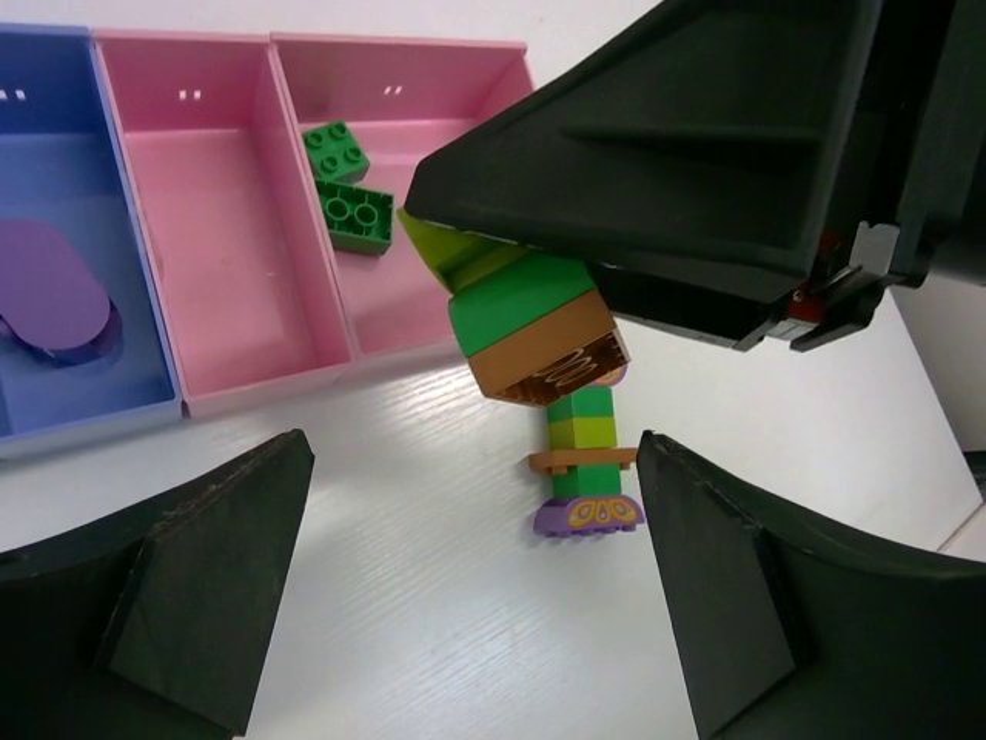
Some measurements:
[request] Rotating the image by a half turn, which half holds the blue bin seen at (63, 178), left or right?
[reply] right
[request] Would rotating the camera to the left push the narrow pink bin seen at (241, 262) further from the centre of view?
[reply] no
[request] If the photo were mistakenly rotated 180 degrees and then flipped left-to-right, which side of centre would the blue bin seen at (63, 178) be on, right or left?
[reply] left
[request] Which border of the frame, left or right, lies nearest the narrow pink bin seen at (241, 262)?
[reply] left
